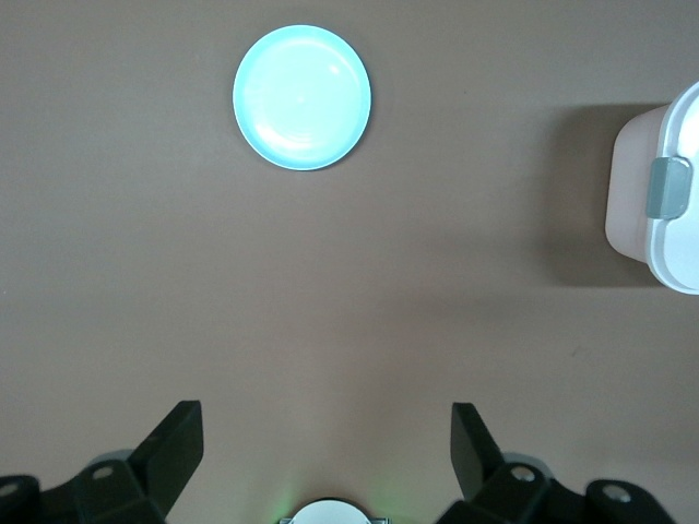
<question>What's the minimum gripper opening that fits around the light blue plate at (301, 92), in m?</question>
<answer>0.186 m</answer>
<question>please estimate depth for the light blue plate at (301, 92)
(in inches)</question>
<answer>22.6 in</answer>
